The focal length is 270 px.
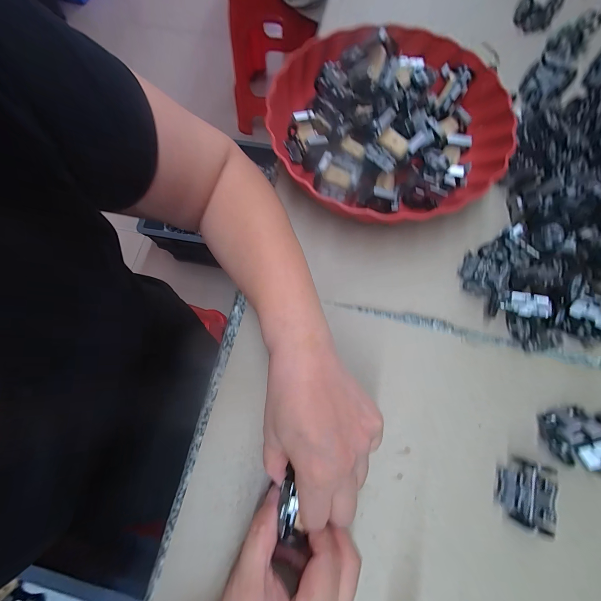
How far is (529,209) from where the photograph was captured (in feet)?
0.906

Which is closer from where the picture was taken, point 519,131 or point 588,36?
point 519,131

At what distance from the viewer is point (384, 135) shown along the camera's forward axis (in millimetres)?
245

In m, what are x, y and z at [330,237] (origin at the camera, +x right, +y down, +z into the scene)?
(0.032, -0.069, 0.288)

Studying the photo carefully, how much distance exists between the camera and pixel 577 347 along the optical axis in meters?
0.255

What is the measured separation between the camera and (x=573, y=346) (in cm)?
25.5

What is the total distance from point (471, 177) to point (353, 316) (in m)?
0.196

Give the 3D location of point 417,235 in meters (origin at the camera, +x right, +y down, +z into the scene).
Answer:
(0.125, -0.070, 0.286)

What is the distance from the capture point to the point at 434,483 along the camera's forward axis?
0.226 meters

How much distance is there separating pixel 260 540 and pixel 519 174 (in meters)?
0.410

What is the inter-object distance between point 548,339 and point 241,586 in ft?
1.046

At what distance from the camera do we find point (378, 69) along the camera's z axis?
0.285 metres

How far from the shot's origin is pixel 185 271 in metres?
1.080

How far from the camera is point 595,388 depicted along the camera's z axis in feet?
0.813

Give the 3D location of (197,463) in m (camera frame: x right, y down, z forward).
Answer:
(-0.090, 0.142, 0.233)

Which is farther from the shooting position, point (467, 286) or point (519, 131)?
point (519, 131)

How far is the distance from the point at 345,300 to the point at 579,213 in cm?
25.3

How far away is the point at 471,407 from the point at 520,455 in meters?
0.049

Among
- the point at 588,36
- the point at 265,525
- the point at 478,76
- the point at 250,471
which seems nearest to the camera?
the point at 265,525

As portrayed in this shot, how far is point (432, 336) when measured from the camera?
0.857 ft

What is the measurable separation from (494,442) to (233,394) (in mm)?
235

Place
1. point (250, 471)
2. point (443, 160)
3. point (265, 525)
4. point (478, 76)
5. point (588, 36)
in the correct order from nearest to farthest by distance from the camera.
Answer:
point (265, 525) → point (250, 471) → point (443, 160) → point (478, 76) → point (588, 36)

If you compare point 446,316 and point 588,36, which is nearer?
point 446,316
